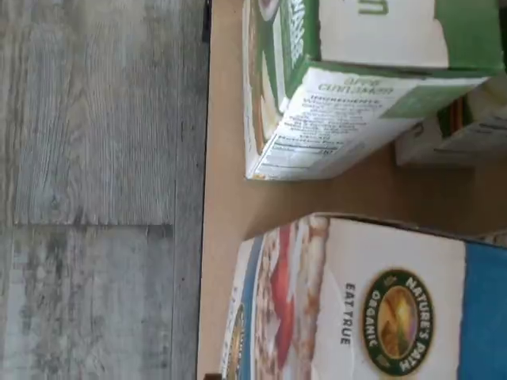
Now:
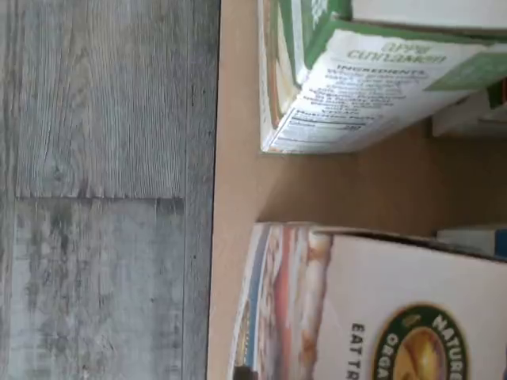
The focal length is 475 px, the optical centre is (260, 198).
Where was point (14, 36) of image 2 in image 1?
[17, 77]
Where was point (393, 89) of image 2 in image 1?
[356, 116]
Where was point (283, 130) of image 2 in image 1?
[266, 155]
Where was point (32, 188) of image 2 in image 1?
[29, 216]
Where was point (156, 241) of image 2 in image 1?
[147, 265]
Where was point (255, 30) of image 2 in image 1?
[240, 73]
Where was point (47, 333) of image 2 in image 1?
[41, 354]
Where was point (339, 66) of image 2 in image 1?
[312, 97]
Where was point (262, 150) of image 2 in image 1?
[247, 177]
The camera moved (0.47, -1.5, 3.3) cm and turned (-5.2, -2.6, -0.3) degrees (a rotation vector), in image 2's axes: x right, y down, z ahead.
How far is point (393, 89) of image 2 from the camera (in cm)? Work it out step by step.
In image 1: (356, 116)
Lens distortion: small
Corrected for the turn = (356, 116) rotated by (5.2, 2.6, 0.3) degrees = (381, 70)
Disparity in y = 70 - 89 = -19 px
Pixels from centre = 70 - 198 = -128 px
Depth = (focal length * move down - pixels from centre * move ahead) / disparity = (475 * (-1.5) - (-128) * 3.3) / (-19) = (-712.5 - (-422.4)) / (-19) = -290.1 / (-19) = 15.3 cm
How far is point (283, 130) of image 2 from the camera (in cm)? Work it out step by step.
In image 1: (266, 155)
Lens distortion: small
Corrected for the turn = (266, 155) rotated by (5.2, 2.6, 0.3) degrees = (288, 111)
Disparity in y = 111 - 130 = -19 px
Pixels from centre = 111 - 198 = -87 px
Depth = (focal length * move down - pixels from centre * move ahead) / disparity = (475 * (-1.5) - (-87) * 3.3) / (-19) = (-712.5 - (-287.1)) / (-19) = -425.4 / (-19) = 22.4 cm
